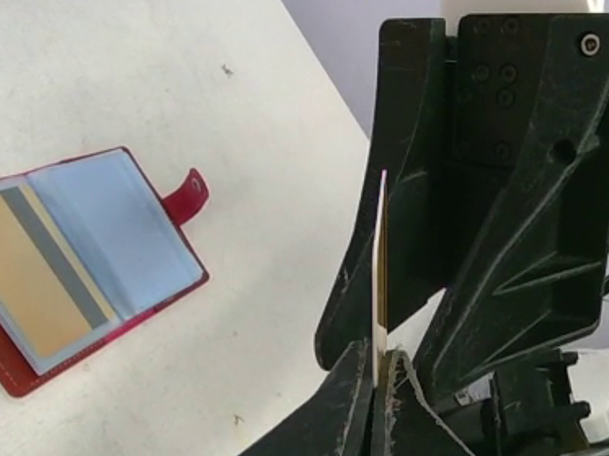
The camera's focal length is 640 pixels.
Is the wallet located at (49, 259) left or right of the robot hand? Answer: Left!
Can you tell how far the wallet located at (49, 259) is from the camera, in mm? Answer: Somewhere near 337 mm.
